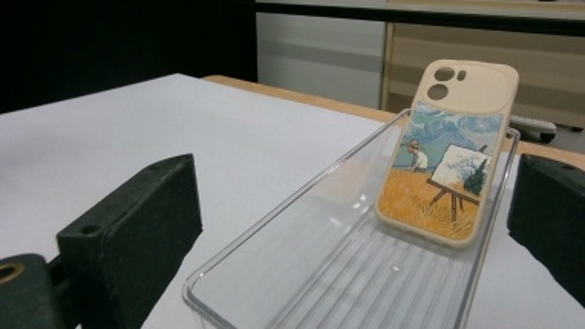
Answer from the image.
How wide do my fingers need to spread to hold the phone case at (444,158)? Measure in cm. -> approximately 7.5 centimeters
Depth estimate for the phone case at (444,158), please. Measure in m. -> approximately 0.269 meters
